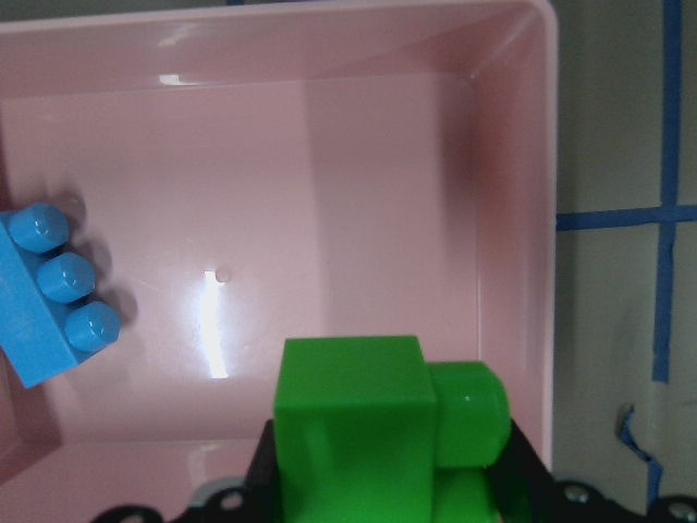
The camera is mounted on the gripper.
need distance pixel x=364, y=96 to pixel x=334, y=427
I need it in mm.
215mm
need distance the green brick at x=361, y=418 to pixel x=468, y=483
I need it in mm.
40mm
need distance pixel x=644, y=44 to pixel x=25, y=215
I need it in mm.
356mm
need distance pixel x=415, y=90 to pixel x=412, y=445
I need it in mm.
218mm
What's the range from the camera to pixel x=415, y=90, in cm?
28.6cm
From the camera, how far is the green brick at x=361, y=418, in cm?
11.7cm
